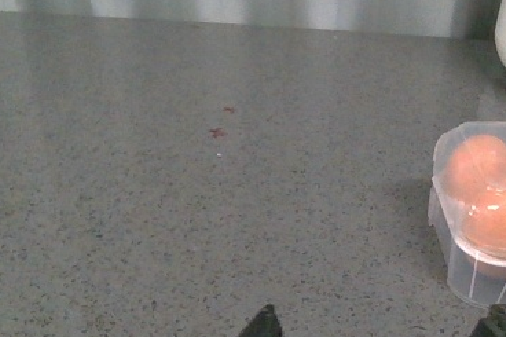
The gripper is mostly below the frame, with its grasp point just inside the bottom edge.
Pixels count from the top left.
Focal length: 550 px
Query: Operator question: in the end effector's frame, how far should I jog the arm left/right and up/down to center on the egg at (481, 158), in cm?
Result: To center the egg at (481, 158) on the tool axis, the gripper moves 7.3 cm right and 5.2 cm down.
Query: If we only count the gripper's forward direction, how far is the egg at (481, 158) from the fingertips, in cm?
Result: Only counting the approach direction, the egg at (481, 158) is forward of the fingertip plane by 18.5 cm.
